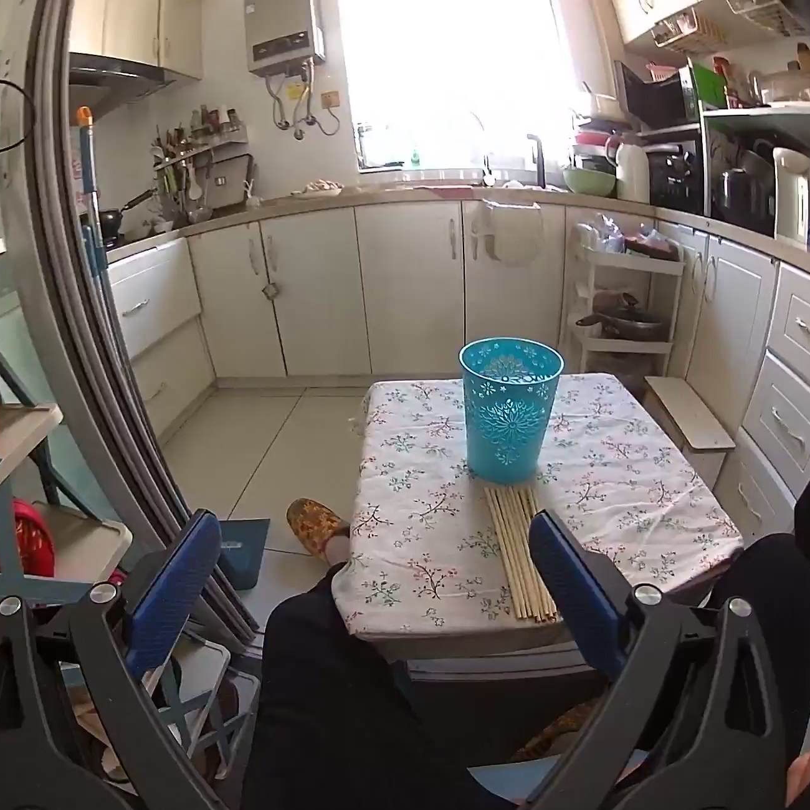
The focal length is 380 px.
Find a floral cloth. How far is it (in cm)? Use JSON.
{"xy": [425, 566], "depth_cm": 37.7}
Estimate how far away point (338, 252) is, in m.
1.297
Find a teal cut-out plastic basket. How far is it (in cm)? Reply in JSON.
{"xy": [494, 437], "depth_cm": 44.0}
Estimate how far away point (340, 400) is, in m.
1.531
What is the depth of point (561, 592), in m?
0.085
